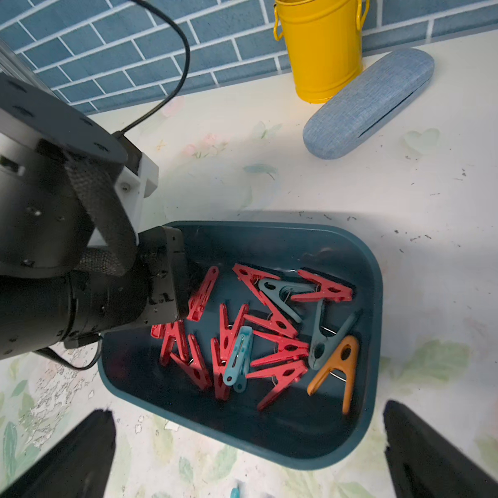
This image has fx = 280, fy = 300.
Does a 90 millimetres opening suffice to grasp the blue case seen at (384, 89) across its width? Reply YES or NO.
YES
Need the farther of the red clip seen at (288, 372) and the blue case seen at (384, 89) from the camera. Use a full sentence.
Comparing the blue case seen at (384, 89) and the red clip seen at (288, 372), the more distant object is the blue case.
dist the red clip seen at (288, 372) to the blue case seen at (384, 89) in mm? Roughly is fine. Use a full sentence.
The estimated distance from the blue case seen at (384, 89) to the red clip seen at (288, 372) is 303 millimetres.
